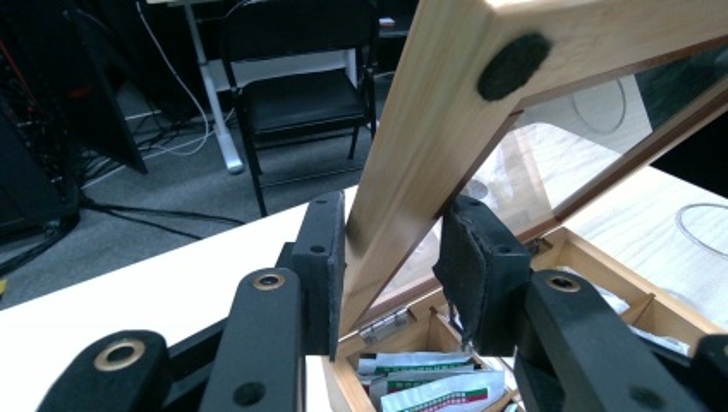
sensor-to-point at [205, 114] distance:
203 cm
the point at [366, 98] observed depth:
125 cm
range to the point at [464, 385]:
20 cm
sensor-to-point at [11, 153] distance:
119 cm
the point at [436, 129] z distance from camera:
6 cm
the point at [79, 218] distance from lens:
147 cm
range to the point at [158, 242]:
135 cm
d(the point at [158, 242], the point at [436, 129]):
150 cm
